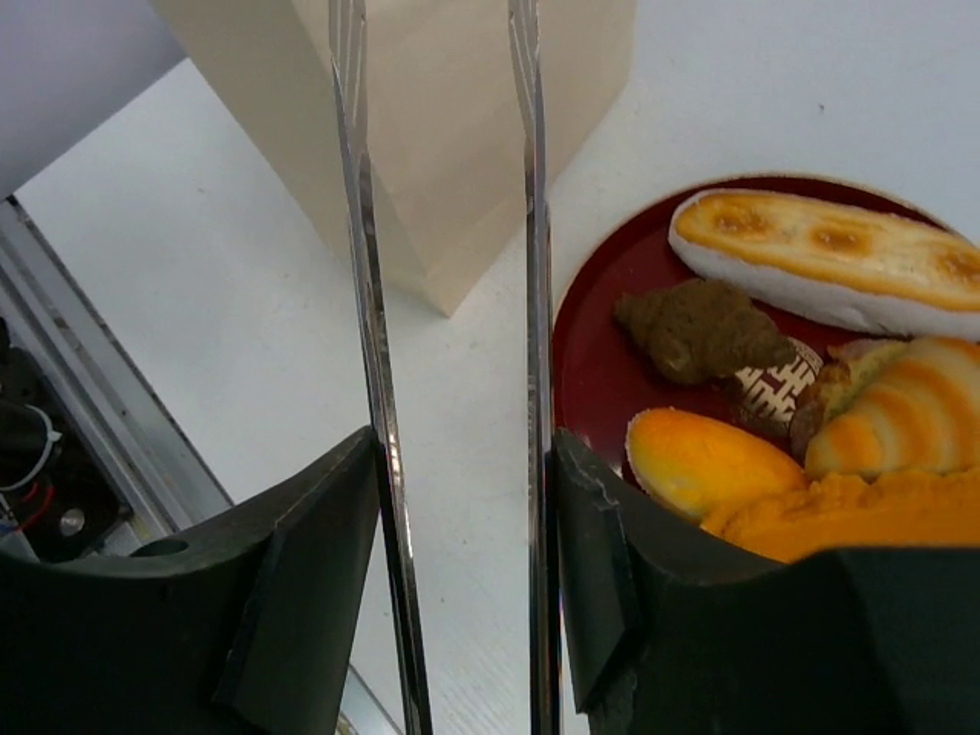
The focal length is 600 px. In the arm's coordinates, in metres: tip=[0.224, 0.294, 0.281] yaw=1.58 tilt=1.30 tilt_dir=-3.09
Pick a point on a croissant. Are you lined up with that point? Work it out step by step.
Croissant: at (913, 420)
Spot straight below the gripper: (547, 562)
Offset right in the image ≈ 0.197 m
Offset up in the image ≈ 0.058 m
Image right, in the arm's axes = (cos(yaw), sin(yaw)) = (cos(1.58), sin(1.58)) = (-0.009, 1.000)
Image up, in the arm's axes = (-sin(yaw), cos(yaw)) = (-1.000, -0.009)
Move = offset right × image right + offset up × image up = 0.197 × (-0.009, 1.000) + 0.058 × (-1.000, -0.009) = (-0.060, 0.196) m
Goal = tip + move = (0.224, 0.294) + (-0.060, 0.196) = (0.164, 0.490) m
Length of the move = √((-0.060)² + 0.196²) = 0.205 m
Lined up (within 0.02 m)? 0.205 ≥ 0.02, so no
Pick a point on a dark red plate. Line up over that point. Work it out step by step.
Dark red plate: at (607, 382)
Spot straight below the gripper: (547, 562)
Offset right in the image ≈ 0.046 m
Offset up in the image ≈ 0.118 m
Image right, in the arm's axes = (cos(yaw), sin(yaw)) = (cos(1.58), sin(1.58)) = (-0.009, 1.000)
Image up, in the arm's axes = (-sin(yaw), cos(yaw)) = (-1.000, -0.009)
Move = offset right × image right + offset up × image up = 0.046 × (-0.009, 1.000) + 0.118 × (-1.000, -0.009) = (-0.118, 0.045) m
Goal = tip + move = (0.224, 0.294) + (-0.118, 0.045) = (0.106, 0.339) m
Length of the move = √((-0.118)² + 0.045²) = 0.126 m
Lined up already (within 0.02 m)? 0.126 ≥ 0.02, so no
